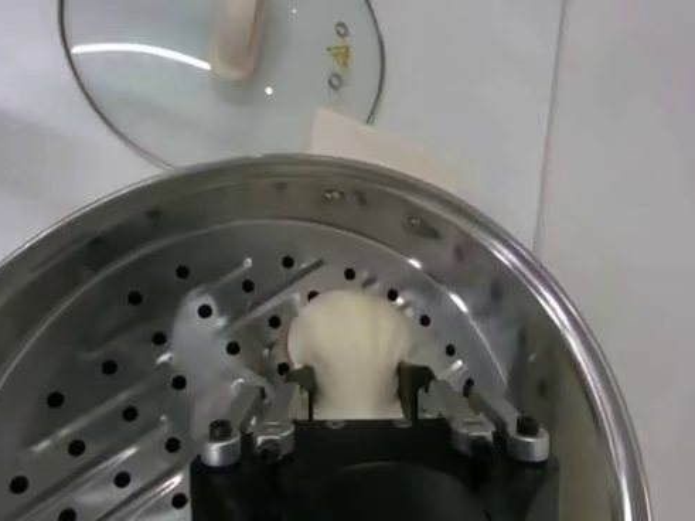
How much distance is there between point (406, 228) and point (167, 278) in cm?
12.3

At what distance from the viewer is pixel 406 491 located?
0.126 meters

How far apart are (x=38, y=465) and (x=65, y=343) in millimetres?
53

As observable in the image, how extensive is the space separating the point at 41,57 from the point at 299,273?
1.007 feet

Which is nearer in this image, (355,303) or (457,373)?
(355,303)

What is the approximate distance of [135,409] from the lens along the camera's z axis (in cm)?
21.4

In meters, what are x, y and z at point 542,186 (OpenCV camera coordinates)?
(0.209, -0.079, 0.505)

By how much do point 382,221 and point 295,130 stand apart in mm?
222

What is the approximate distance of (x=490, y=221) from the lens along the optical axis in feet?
0.686

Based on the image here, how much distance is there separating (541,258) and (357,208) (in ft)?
1.016

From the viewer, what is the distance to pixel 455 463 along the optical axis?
14.4 centimetres

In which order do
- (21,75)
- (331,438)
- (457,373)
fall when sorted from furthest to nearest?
(21,75)
(457,373)
(331,438)

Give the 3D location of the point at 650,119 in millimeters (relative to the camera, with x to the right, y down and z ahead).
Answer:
(358, -166, 558)

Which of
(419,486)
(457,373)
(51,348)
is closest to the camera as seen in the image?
(419,486)

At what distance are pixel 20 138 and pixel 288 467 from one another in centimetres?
35.9

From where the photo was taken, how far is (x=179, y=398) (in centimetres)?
22.1

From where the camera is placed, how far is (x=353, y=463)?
0.141 metres

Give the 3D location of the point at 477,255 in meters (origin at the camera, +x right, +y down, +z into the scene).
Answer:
(0.061, -0.002, 0.222)

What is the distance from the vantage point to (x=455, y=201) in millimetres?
204

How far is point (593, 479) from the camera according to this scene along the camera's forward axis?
0.212m

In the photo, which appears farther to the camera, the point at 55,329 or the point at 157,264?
the point at 157,264

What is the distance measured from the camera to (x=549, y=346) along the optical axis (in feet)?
0.731

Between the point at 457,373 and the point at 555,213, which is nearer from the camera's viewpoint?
the point at 457,373
